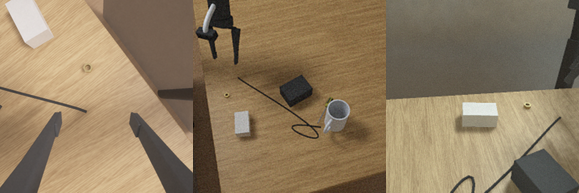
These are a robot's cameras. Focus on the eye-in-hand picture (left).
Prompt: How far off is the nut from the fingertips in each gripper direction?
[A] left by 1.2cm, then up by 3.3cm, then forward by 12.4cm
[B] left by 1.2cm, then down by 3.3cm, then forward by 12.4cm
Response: [A]

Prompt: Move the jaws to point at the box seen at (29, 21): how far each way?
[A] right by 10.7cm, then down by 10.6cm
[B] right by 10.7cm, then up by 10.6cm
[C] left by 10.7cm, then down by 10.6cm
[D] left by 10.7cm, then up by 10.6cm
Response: [D]

